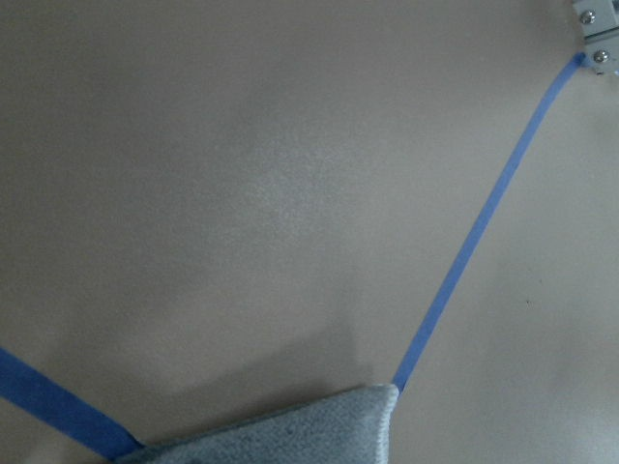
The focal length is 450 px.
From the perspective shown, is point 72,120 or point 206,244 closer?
point 72,120

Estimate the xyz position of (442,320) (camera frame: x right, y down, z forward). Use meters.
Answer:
(0.072, 0.047, 0.243)

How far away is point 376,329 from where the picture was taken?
0.700ft

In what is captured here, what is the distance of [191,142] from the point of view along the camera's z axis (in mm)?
158

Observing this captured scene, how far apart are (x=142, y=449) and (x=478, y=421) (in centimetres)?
19.7

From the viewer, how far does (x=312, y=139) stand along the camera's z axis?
190 mm

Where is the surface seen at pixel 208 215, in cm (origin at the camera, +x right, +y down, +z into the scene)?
(-3.7, -0.7, 16.2)

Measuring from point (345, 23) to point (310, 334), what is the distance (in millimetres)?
138

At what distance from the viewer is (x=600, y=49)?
0.33m

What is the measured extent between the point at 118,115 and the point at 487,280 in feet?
0.72

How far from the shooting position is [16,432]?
0.13m

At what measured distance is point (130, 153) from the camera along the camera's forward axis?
14.6 cm

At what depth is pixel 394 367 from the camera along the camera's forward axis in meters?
0.22

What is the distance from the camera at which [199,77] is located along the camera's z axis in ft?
0.52

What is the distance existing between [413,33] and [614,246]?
0.28m

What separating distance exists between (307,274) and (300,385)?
0.05m

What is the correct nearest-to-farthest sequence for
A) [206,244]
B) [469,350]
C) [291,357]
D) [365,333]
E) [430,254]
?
[206,244]
[291,357]
[365,333]
[430,254]
[469,350]

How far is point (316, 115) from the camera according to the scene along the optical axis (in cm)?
19.1

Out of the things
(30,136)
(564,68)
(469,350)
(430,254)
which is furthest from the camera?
(564,68)

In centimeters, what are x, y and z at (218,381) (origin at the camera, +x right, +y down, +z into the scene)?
(-3.4, 5.4, 16.5)

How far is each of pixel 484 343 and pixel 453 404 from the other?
0.04 metres

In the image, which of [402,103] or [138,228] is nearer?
[138,228]

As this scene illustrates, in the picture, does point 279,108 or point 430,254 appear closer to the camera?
point 279,108
